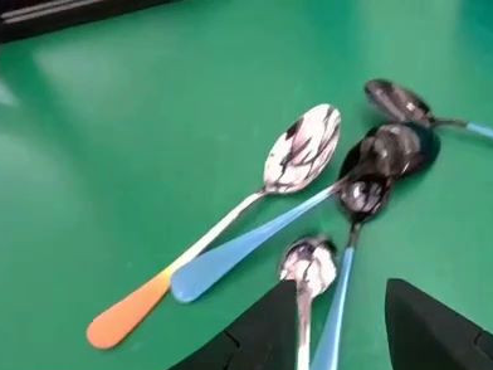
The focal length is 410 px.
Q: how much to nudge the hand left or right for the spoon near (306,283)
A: Left 0.7 cm.
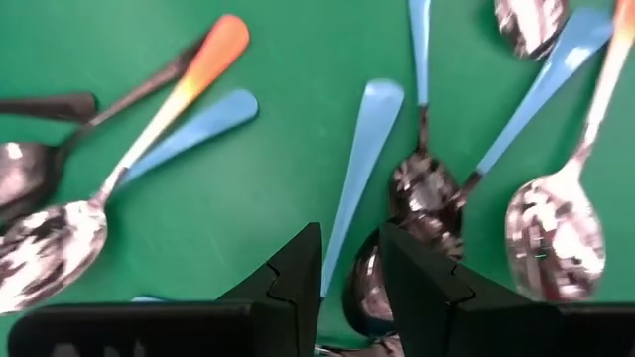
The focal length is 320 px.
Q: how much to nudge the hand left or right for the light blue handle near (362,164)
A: Right 0.9 cm.
